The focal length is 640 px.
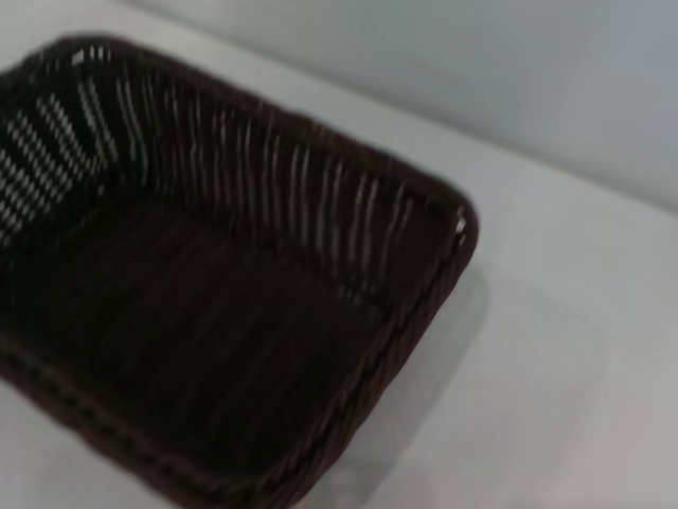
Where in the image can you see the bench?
(572, 361)

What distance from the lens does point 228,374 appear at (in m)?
0.356

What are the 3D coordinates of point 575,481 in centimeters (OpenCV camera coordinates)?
(11.8, 11.6, 33.3)

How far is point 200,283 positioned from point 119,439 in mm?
161

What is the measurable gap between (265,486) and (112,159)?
0.927 feet

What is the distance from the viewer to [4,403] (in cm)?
35.1

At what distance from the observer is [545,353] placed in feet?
1.251

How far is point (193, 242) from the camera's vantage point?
0.417 m

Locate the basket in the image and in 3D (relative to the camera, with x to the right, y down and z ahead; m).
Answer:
(212,297), at (-0.081, 0.025, 0.389)

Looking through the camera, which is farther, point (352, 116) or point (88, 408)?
point (352, 116)

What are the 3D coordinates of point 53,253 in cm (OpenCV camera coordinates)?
(-18.5, -0.1, 41.0)

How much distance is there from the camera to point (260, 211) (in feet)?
1.316

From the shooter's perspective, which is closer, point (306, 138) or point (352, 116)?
point (306, 138)

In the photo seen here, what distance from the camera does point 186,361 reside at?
0.362 metres

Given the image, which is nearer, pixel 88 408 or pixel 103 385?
pixel 88 408

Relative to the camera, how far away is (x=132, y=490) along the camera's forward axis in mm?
324

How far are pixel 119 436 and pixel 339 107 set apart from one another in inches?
13.63

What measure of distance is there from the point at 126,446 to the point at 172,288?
16.2 centimetres

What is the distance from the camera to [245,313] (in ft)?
1.254
